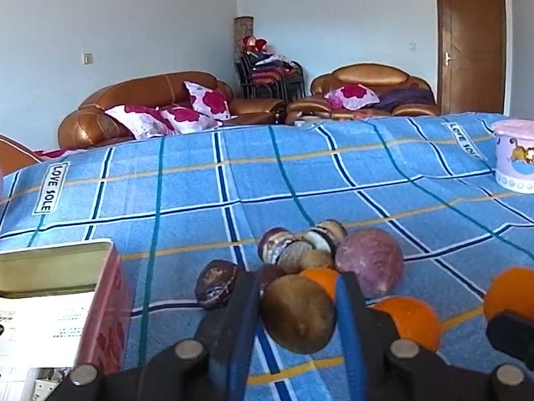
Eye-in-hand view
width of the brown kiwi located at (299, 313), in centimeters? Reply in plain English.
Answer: In reality, the brown kiwi located at (299, 313) is 2.8 centimeters wide.
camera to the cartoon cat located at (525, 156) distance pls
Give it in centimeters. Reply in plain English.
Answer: The z-distance from the camera to the cartoon cat located at (525, 156) is 38.9 centimeters.
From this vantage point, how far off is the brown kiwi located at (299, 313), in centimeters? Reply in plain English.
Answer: The distance between the lens and the brown kiwi located at (299, 313) is 11.1 centimeters.
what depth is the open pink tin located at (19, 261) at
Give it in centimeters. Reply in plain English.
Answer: From where the picture was taken, the open pink tin located at (19, 261) is about 21.8 centimeters away.
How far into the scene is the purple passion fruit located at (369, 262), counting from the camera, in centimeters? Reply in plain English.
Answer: From the viewpoint of this photo, the purple passion fruit located at (369, 262) is 22.1 centimeters away.
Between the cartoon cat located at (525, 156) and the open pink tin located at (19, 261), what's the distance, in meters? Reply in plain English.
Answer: Taking depth into account, the cartoon cat located at (525, 156) and the open pink tin located at (19, 261) are 0.561 meters apart.
